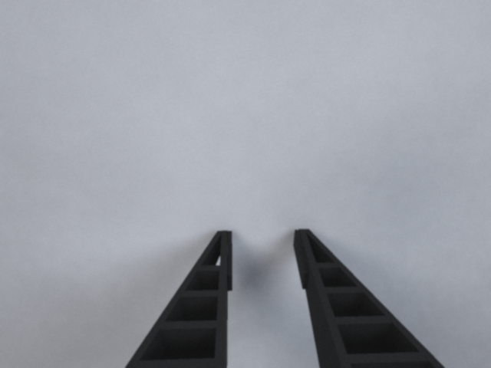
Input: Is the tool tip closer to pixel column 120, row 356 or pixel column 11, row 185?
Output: Pixel column 11, row 185.
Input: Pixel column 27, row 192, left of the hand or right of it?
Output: Left.
